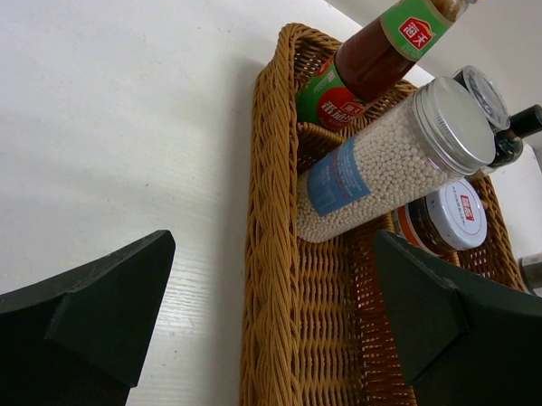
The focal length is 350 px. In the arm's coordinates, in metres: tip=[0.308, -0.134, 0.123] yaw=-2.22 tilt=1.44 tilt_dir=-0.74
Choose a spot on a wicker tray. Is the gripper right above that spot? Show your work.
Wicker tray: pixel (318, 352)
Going straight down, the gripper lands at: (180, 297)
Gap right in the image ≈ 0.109 m
Gap up in the image ≈ -0.026 m
Image right, in the arm's axes = (cos(yaw), sin(yaw)) = (cos(-2.22), sin(-2.22)) = (-0.605, -0.797)
Image up, in the arm's axes = (-sin(yaw), cos(yaw)) = (0.797, -0.605)
Move = gap right × image right + gap up × image up = 0.109 × (-0.605, -0.797) + (-0.026) × (0.797, -0.605) = (-0.087, -0.071) m
New position = tip + move = (0.308, -0.134) + (-0.087, -0.071) = (0.221, -0.205) m
Length of the move = √((-0.087)² + (-0.071)²) = 0.112 m
Lined up (within 0.02 m)? 0.112 ≥ 0.02, so no
